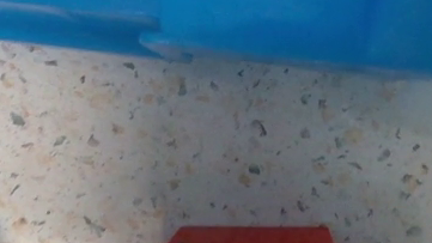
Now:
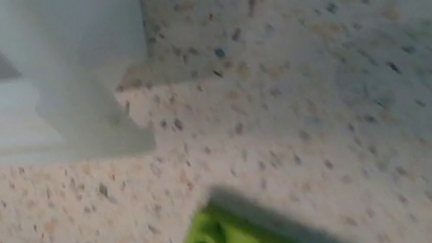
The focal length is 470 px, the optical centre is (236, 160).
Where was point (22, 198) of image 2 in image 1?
out of view
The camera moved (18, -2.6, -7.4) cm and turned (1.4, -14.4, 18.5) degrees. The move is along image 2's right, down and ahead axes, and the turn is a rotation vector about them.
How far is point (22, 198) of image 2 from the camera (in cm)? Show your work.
Same point in image 1: out of view, so can't triangulate
Depth ≈ 16.4 cm
